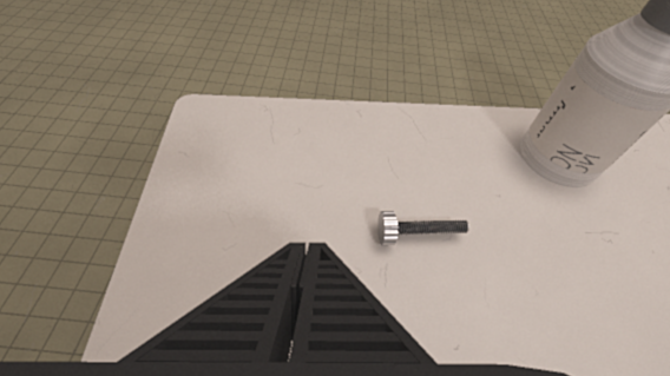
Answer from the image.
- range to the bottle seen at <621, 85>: 7.1 inches
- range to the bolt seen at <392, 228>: 7.4 inches
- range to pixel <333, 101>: 10.8 inches
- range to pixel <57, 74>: 10.8 inches
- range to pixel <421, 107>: 10.9 inches
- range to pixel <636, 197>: 9.3 inches
